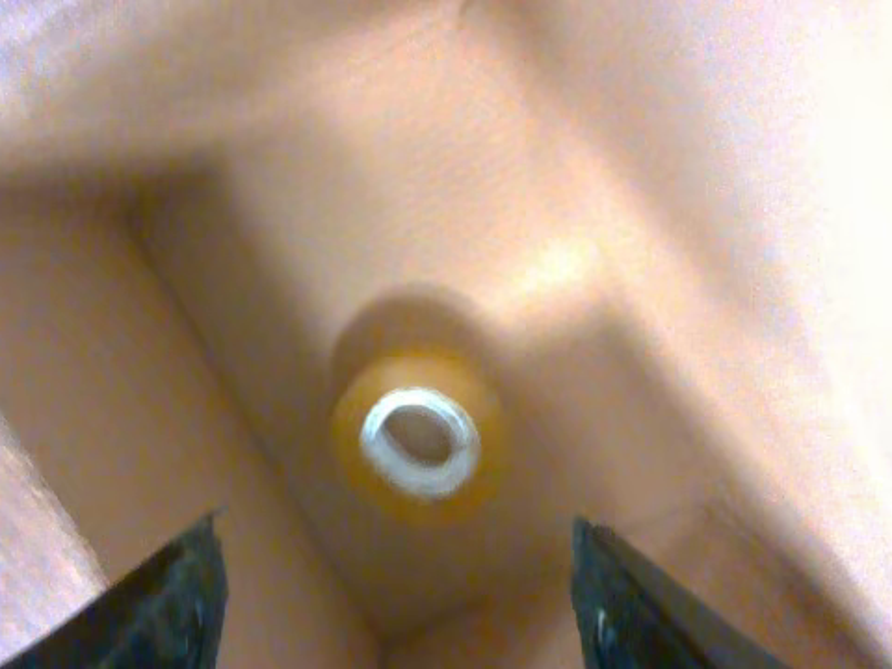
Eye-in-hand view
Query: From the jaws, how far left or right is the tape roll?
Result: 8 mm to the right.
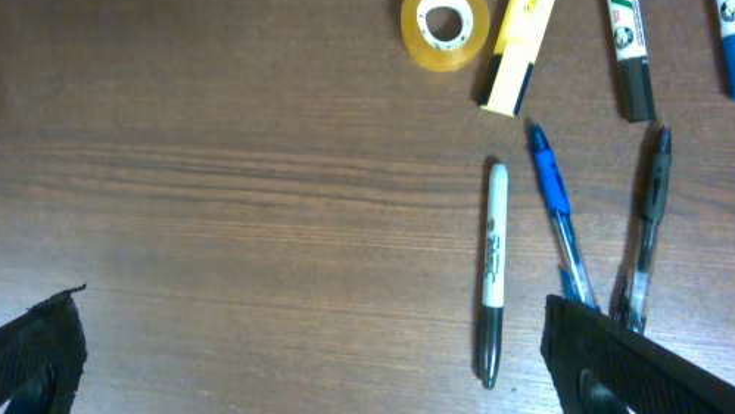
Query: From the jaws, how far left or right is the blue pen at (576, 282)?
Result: 154 mm to the right.
